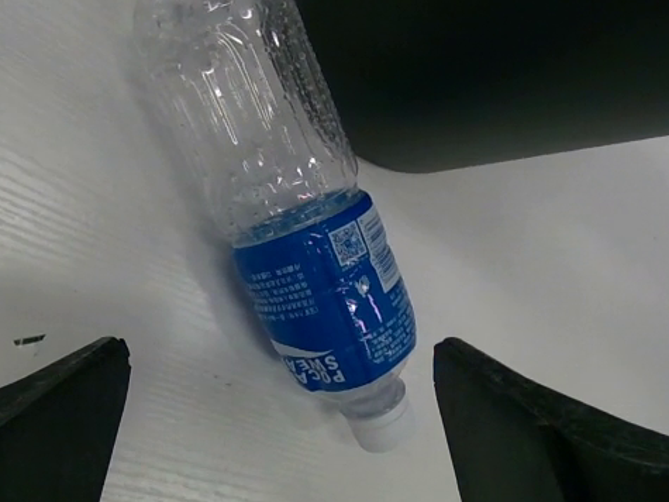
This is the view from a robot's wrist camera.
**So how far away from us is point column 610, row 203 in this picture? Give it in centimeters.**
40.3cm or so.

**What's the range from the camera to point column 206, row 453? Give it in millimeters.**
242mm.

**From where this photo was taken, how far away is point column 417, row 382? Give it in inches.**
12.1in from the camera.

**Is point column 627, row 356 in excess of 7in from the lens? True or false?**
True.

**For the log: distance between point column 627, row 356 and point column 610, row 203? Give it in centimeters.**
Roughly 11.3cm in a straight line.

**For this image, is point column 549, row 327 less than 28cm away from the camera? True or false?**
False.

